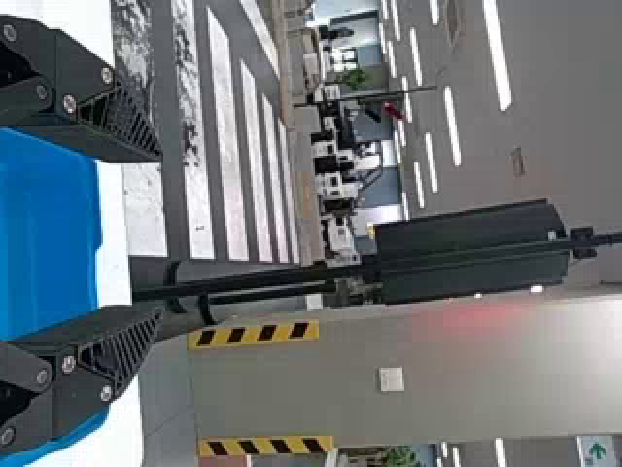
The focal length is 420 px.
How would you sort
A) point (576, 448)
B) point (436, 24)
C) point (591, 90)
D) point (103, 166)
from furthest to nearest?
point (436, 24)
point (576, 448)
point (591, 90)
point (103, 166)

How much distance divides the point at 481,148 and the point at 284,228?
2.812 m

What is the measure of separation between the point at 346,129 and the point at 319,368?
20.320 ft

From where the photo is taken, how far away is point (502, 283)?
1.698 m

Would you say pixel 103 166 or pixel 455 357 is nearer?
pixel 103 166

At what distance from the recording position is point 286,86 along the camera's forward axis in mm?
7091

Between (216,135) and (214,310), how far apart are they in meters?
1.470

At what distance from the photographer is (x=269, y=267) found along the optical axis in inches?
189.21

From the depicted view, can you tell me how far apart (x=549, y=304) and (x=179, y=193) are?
2.220m

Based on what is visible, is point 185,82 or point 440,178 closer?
point 185,82

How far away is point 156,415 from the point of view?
206.8 centimetres

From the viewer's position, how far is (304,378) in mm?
2384

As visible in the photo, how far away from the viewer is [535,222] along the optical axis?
1.654m

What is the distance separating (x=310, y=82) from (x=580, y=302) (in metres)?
6.262

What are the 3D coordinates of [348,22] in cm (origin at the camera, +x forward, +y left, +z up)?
(747.4, -66.8, 375.8)

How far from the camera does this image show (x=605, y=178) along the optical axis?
9.080 ft

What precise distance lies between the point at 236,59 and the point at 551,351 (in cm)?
382.0

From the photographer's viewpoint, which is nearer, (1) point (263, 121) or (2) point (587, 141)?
(2) point (587, 141)

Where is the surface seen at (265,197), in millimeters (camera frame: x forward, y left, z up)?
(4979, 543, 426)

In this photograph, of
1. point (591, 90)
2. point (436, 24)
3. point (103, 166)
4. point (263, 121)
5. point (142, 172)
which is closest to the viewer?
point (103, 166)

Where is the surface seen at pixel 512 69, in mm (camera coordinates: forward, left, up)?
(4147, -1969, 1614)

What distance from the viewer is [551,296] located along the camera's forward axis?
7.861 ft

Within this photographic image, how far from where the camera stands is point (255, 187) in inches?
181.33
